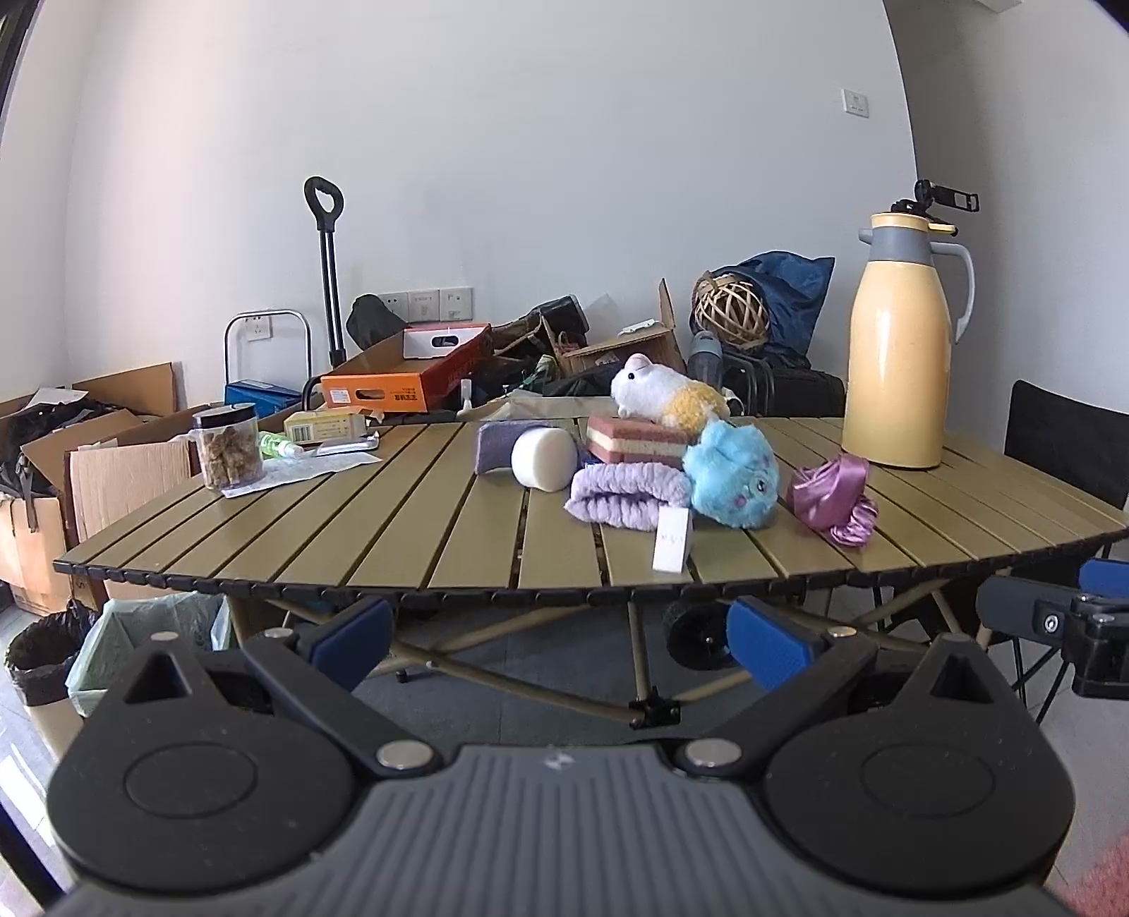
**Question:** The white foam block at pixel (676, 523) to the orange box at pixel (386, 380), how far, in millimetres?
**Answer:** 672

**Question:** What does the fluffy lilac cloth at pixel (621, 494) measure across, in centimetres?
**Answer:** 5.0

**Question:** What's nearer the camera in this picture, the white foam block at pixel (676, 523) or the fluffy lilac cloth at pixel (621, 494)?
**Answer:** white foam block

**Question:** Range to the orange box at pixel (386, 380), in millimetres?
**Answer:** 869

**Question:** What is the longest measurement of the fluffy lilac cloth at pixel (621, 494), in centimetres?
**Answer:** 9.3

